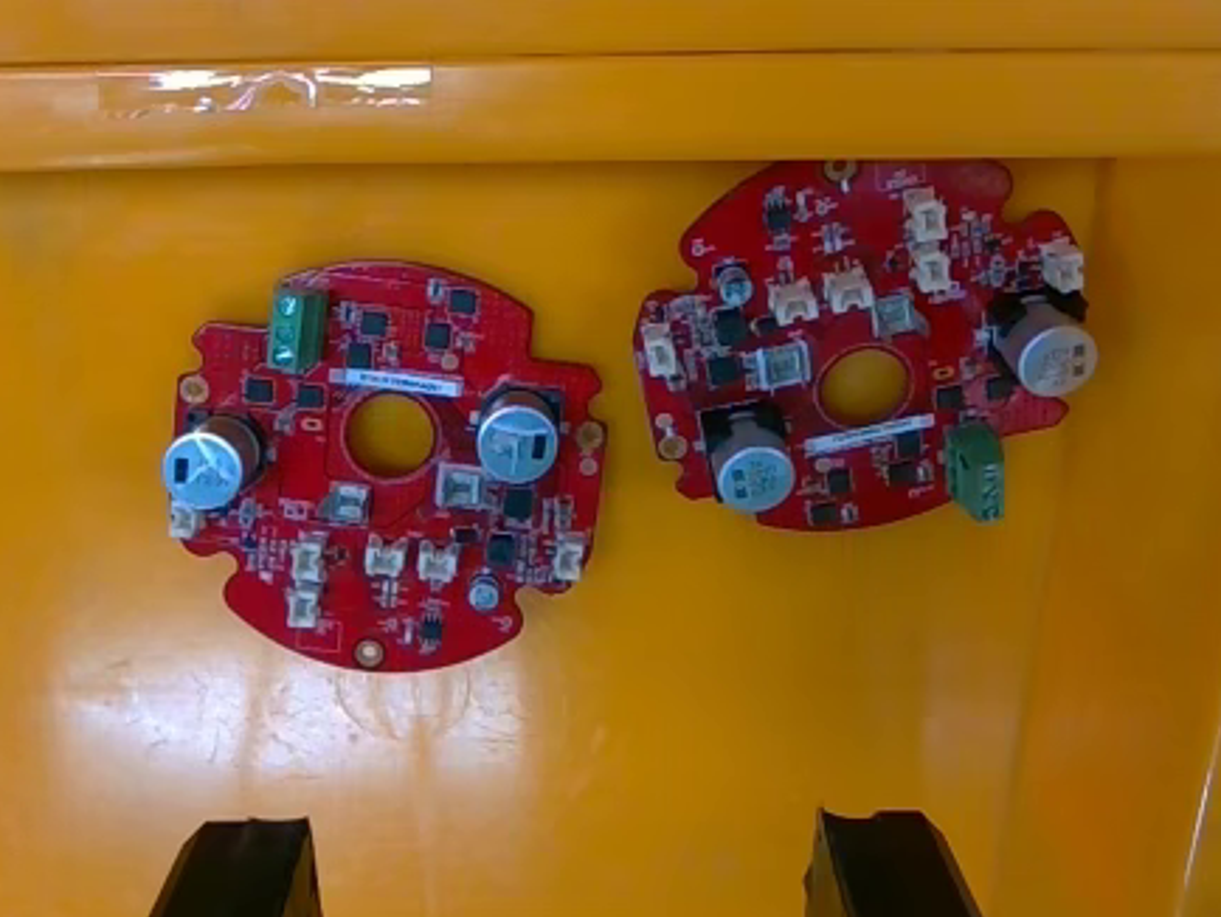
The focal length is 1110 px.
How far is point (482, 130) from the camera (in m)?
0.159
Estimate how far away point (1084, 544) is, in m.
0.239
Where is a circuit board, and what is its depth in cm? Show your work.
Location: (319, 555)
Edges: (351, 664), (417, 264)
Size in pixels = √((417 − 351)² + (664 − 264)²) = 405 px
True size ≈ 9.0 cm
Distance = focal length × true size / size in pixels = 1110 × 9.0 / 405 = 24.7 cm
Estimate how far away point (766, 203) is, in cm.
21.3
